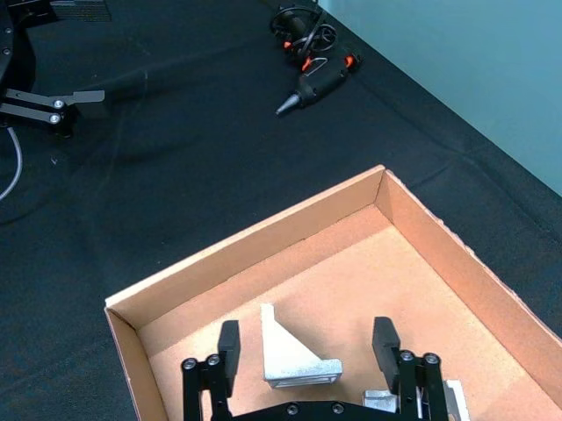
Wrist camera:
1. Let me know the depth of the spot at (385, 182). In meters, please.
Estimated at 0.249 m.
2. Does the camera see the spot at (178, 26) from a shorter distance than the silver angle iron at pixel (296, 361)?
no
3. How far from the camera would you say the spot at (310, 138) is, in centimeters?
About 31.8 cm from the camera.
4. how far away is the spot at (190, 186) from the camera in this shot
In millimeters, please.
About 289 mm.
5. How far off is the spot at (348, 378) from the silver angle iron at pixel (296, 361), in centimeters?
Looks like 4.7 cm.
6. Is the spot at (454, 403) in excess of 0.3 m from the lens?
no
